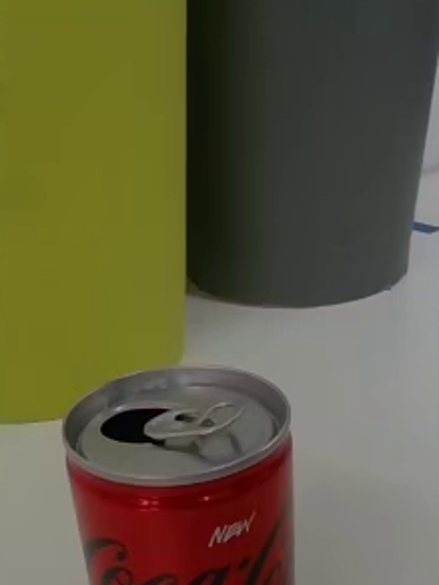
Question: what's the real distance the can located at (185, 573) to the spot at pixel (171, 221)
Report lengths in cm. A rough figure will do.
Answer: 27

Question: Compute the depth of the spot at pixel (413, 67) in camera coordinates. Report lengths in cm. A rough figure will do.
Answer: 48

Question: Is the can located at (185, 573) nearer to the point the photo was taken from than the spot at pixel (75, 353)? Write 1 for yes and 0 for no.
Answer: 1

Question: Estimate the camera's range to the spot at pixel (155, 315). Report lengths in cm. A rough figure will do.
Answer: 41

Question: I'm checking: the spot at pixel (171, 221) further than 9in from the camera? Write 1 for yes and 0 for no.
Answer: 1

